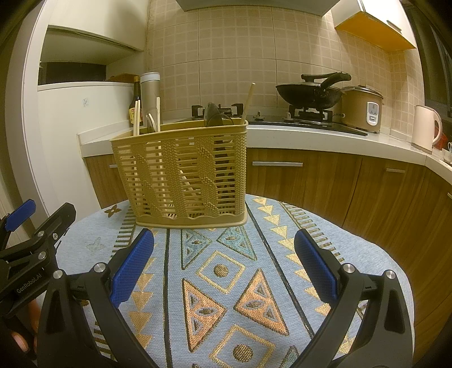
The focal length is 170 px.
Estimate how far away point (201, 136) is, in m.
0.190
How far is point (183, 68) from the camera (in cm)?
85.2
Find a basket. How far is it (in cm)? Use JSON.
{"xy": [182, 175], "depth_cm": 21.5}
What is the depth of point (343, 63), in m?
0.709
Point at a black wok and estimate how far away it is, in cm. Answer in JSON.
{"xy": [319, 96], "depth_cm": 53.7}
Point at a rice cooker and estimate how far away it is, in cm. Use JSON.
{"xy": [361, 102], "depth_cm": 61.0}
